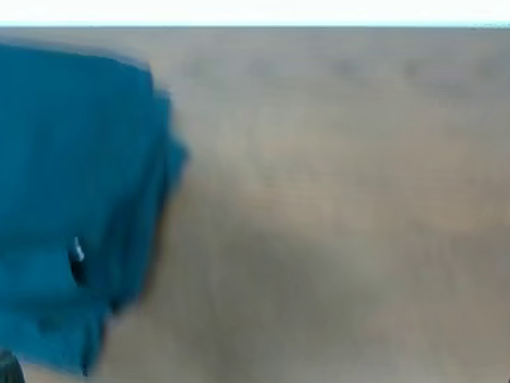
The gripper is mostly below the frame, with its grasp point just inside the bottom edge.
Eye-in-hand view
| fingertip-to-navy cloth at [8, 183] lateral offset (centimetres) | left by 22.9 |
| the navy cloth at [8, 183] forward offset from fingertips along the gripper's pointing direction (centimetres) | 33.7 |
